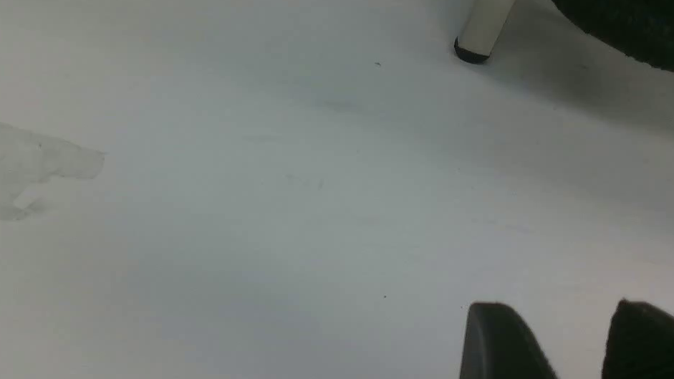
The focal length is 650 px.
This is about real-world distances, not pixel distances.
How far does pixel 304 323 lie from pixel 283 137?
0.329 ft

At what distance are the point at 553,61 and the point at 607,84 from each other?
0.117 ft

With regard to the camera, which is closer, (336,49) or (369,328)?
(369,328)

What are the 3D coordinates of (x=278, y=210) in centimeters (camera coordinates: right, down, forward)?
(-2.5, 0.9, 27.4)

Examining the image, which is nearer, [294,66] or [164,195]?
[164,195]

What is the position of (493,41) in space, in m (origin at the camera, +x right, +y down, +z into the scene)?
(0.091, -0.086, 0.381)

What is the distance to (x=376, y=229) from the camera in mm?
282

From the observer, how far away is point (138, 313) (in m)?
0.23

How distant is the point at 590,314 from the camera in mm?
280

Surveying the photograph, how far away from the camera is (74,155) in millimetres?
267

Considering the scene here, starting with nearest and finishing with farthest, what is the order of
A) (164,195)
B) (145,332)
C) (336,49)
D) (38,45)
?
(145,332)
(164,195)
(38,45)
(336,49)

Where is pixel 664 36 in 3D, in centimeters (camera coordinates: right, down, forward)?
(14.2, -6.7, 28.8)

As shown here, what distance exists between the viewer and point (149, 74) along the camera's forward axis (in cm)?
31.3

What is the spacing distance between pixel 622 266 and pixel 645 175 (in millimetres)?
77

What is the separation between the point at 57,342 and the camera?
212 millimetres

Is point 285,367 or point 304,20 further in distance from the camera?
point 304,20

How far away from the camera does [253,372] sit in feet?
0.73

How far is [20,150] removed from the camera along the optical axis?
0.859ft

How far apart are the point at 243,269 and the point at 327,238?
0.04 meters

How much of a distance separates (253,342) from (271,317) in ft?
0.04

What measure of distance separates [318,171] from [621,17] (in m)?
0.15

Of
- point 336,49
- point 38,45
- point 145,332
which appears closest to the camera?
point 145,332

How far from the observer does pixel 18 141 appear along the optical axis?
26.5 cm
